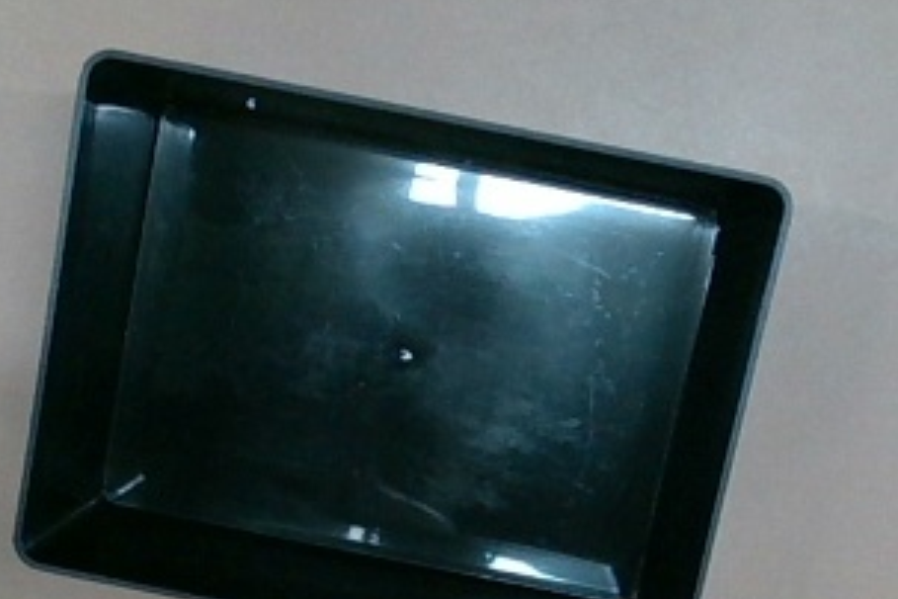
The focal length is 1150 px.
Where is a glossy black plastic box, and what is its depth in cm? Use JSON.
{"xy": [398, 375], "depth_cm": 62.2}
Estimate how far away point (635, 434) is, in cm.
62.1
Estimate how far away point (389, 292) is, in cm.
61.6
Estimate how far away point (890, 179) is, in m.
0.60
